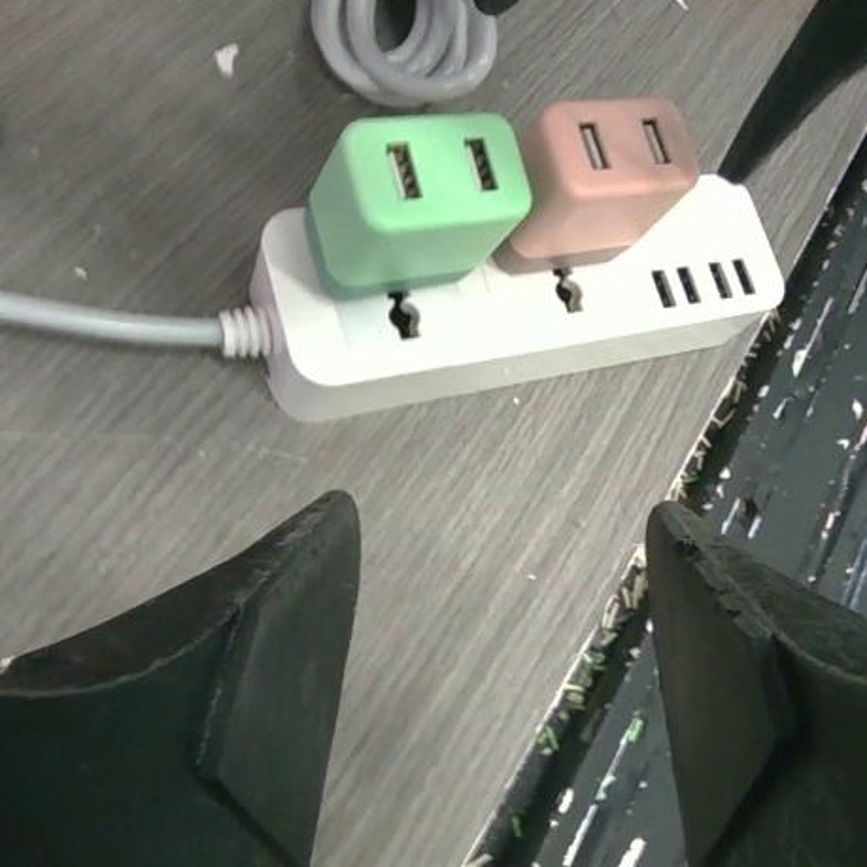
**If this shot were displayed mirrored, like a selfie preview, is the white socket block located at x=671, y=299 on the left or right of the green plug?
[A] left
[B] right**
[A]

**Would a gripper moving from the green plug to the white socket block located at x=671, y=299 need to go rightward in the frame?
[A] no
[B] yes**
[B]

